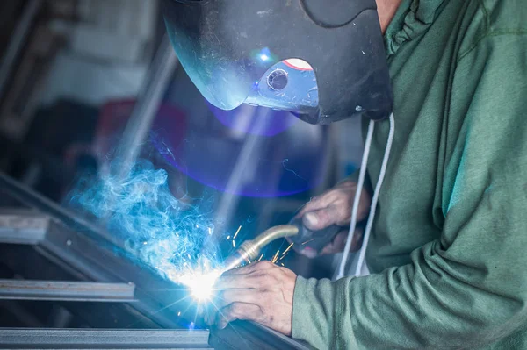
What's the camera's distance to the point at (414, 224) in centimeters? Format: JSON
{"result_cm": 106.1}

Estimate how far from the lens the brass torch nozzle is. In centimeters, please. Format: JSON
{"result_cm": 109.9}

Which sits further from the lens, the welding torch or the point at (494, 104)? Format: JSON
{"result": "welding torch"}

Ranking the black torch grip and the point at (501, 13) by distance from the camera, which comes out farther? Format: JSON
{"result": "black torch grip"}

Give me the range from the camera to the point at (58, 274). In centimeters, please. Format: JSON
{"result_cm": 121.2}

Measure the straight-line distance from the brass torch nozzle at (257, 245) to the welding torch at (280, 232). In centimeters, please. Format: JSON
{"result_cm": 7.6}

